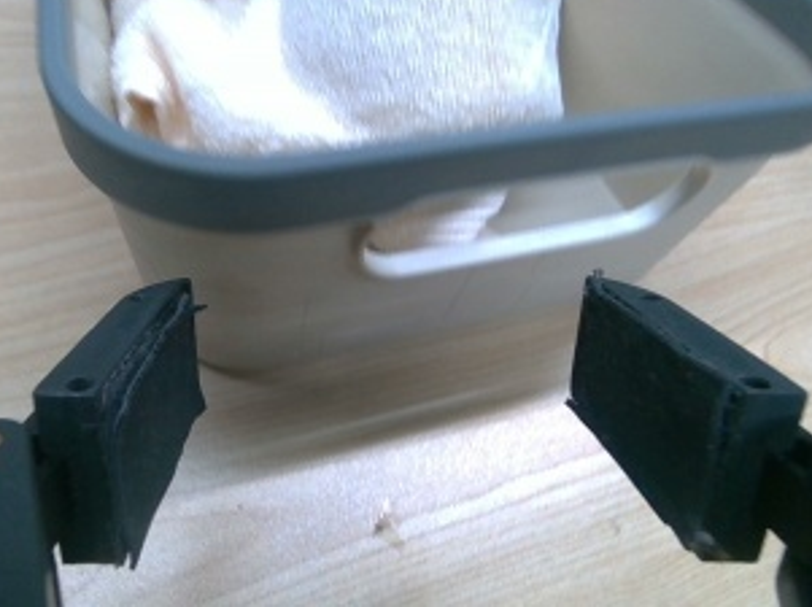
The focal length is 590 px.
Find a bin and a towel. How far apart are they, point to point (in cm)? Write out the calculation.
Bin: at (721, 63), depth ≈ 17.1 cm
Towel: at (284, 55), depth ≈ 15.1 cm
Gap across the image ≈ 12.7 cm
Depth gap = 17.1 − 15.1 = 2.0 cm
Total distance = √(gap across the image² + depth gap²) = √(12.7² + 2.0²) = 12.9 cm
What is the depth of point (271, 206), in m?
0.100
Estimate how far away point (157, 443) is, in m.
0.083
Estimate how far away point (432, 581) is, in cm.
14.7
